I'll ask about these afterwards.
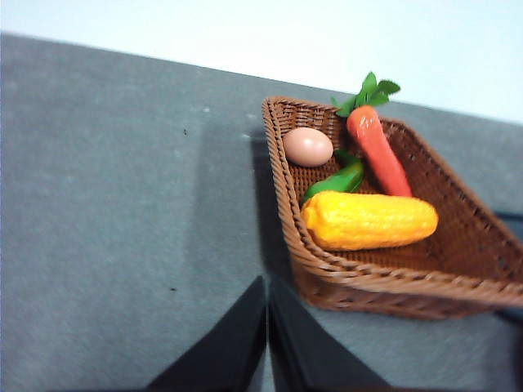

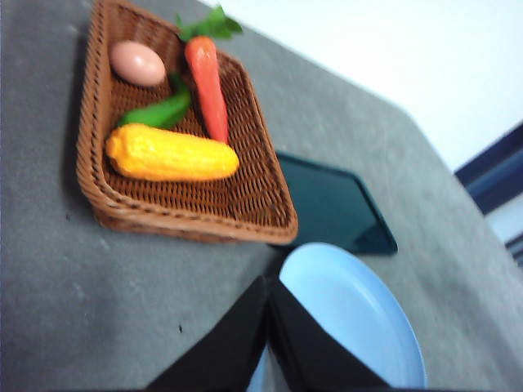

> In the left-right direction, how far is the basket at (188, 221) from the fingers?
Laterally, the basket at (188, 221) lies away from the gripper tips by 60 mm left.
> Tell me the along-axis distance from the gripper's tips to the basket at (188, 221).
Counting only the direction the gripper points, the basket at (188, 221) is ahead of the jaw tips by 148 mm.
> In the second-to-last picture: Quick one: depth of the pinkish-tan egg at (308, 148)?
The camera is separated from the pinkish-tan egg at (308, 148) by 410 mm.
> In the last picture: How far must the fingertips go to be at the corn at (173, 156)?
The corn at (173, 156) sits 227 mm from the gripper's fingertips.
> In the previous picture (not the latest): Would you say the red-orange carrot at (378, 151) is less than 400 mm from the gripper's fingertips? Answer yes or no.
yes
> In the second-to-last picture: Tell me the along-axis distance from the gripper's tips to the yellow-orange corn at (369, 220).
For the fingertips to be even with the yellow-orange corn at (369, 220), the arm must advance 163 mm.
